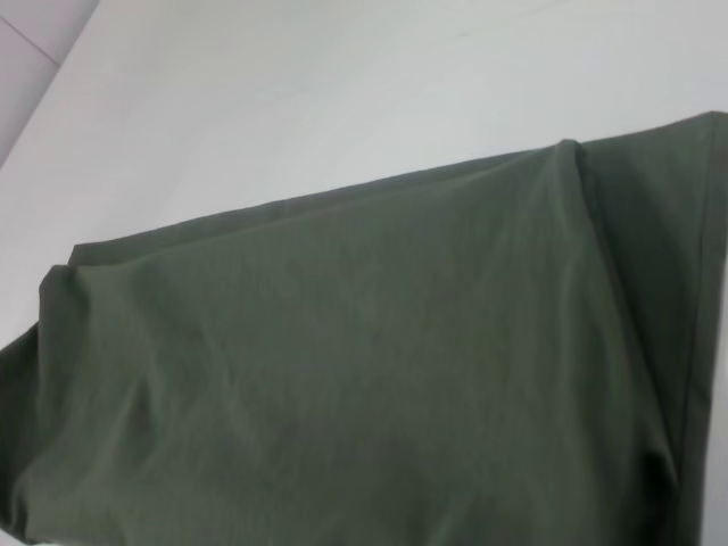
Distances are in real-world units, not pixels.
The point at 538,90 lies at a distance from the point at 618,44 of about 0.045 meters.
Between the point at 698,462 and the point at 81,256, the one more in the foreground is the point at 698,462.
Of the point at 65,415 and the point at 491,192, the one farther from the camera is the point at 65,415.
